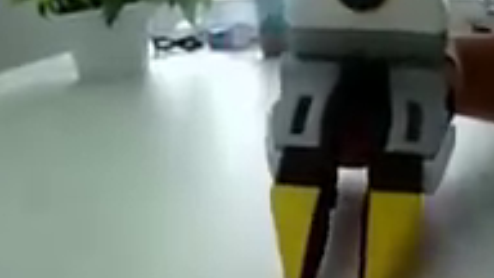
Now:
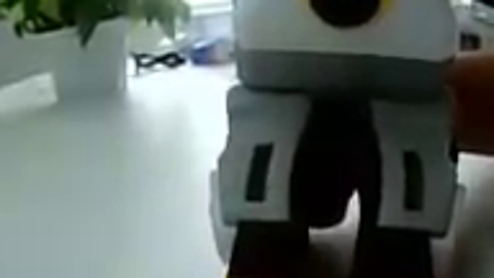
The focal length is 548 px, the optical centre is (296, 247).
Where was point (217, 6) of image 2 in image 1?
out of view
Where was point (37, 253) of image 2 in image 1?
[80, 214]
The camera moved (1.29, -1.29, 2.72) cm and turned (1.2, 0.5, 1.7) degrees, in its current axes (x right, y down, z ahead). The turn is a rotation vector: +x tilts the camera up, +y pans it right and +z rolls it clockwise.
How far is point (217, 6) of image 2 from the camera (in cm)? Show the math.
Same point in image 1: out of view, so can't triangulate
Estimated depth ~ 216.9 cm
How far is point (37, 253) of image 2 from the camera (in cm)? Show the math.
Same point in image 1: (80, 214)
Lens distortion: too large to triangulate
Estimated depth ~ 28.9 cm
